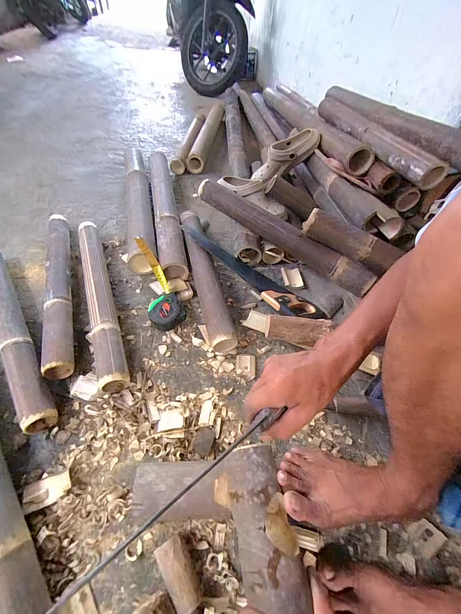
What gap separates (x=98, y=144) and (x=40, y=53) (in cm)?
153.0

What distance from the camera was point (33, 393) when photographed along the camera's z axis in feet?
1.547

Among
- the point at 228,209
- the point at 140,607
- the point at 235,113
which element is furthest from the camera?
the point at 235,113

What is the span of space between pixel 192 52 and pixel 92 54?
97.4 cm

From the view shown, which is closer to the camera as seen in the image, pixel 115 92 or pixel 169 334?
pixel 169 334

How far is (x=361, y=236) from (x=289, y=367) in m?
0.471

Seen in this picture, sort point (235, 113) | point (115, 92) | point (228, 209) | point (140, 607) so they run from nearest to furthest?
point (140, 607)
point (228, 209)
point (235, 113)
point (115, 92)

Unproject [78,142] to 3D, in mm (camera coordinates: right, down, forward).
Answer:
(-658, -712, 1154)

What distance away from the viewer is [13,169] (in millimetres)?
980

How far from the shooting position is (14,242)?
0.778 meters

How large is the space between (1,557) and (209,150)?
1274mm

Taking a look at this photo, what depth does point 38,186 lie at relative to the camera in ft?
3.109

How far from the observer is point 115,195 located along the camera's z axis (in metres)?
0.973

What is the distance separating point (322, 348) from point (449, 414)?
135mm

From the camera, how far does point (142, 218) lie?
78.6cm

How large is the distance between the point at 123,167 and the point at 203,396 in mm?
987

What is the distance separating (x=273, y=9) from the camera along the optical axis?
145.9cm

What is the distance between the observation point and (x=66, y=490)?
0.422 meters

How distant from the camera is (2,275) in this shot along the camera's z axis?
658 millimetres

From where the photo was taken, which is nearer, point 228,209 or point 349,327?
point 349,327

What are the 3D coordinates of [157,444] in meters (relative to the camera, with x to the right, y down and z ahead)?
(-0.131, 0.246, 0.475)

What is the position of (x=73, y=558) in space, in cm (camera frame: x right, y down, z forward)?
(-22.7, 36.5, 38.5)

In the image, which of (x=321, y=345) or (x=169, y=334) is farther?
(x=169, y=334)
